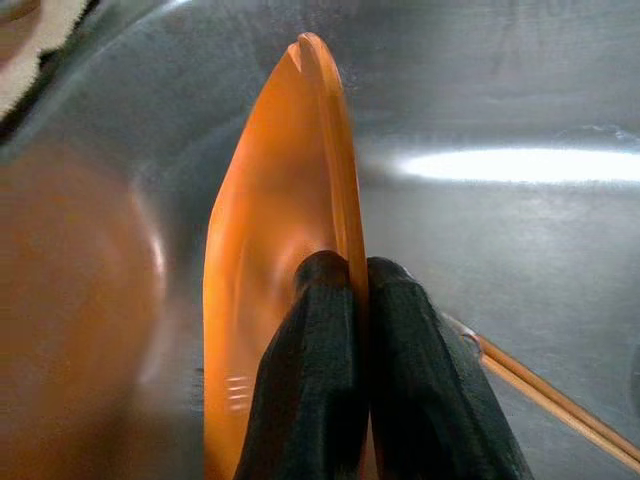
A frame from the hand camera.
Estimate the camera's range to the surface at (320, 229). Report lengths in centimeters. Roughly 12.1 centimeters from the viewpoint.
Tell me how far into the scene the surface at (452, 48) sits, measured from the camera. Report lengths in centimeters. About 23.8 centimeters.
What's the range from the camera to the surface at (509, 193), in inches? Depth: 11.4 inches.
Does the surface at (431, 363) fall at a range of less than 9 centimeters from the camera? Yes
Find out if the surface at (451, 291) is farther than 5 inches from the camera Yes
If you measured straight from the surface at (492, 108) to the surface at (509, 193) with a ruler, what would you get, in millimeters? About 63 millimeters apart.
